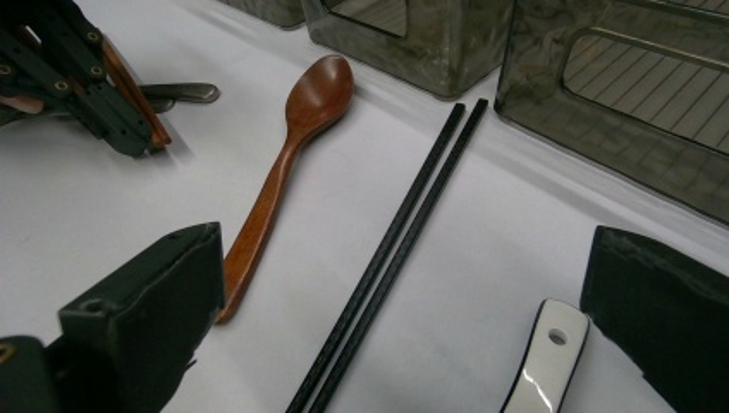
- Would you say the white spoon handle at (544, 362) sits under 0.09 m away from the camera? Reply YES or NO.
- NO
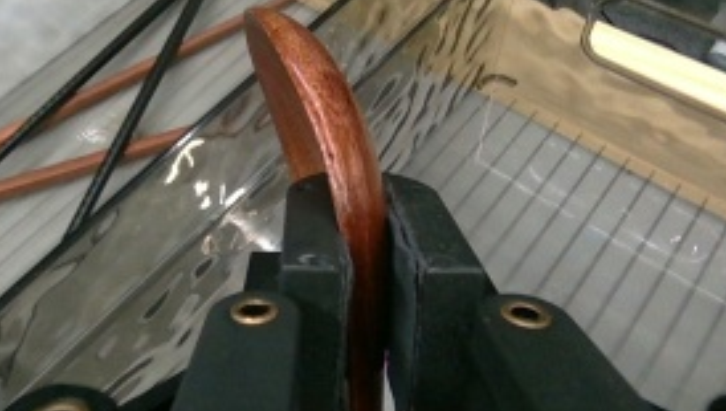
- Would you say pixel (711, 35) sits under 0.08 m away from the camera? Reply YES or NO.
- NO
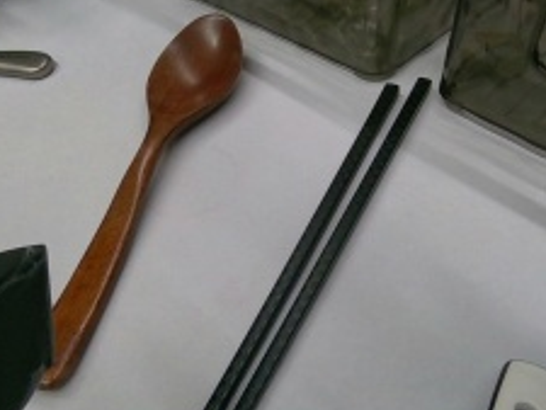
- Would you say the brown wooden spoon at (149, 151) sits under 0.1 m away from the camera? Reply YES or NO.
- NO
